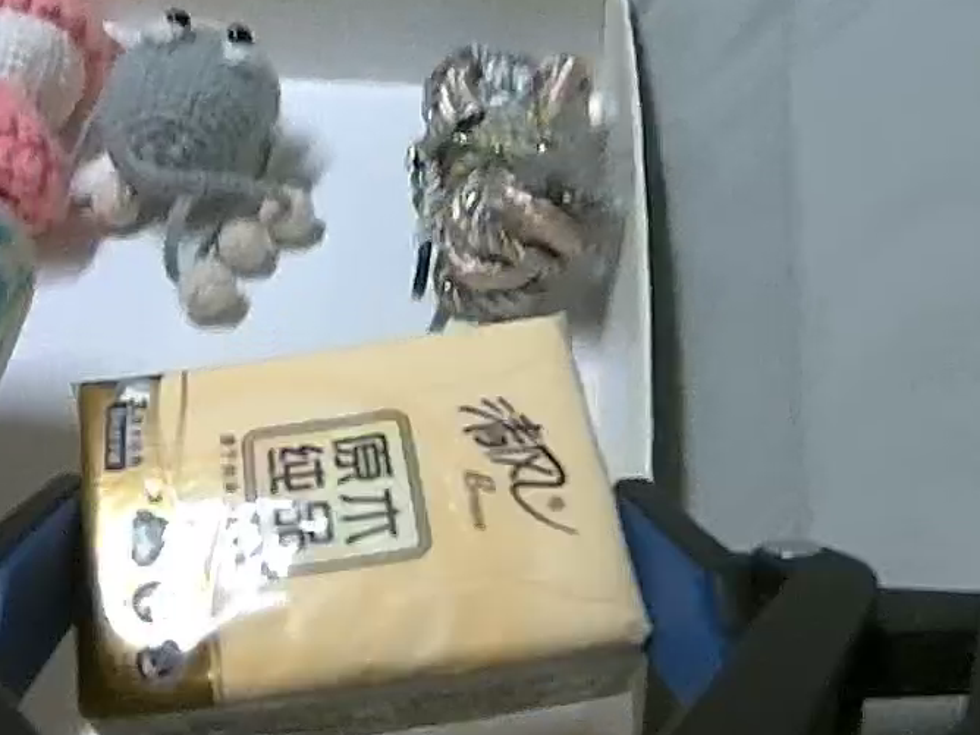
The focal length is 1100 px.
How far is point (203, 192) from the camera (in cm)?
30.1
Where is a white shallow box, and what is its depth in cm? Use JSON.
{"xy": [357, 27], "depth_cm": 35.7}
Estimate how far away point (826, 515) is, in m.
0.161
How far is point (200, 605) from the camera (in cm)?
11.3
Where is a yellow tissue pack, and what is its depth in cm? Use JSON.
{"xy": [382, 537], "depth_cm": 11.7}
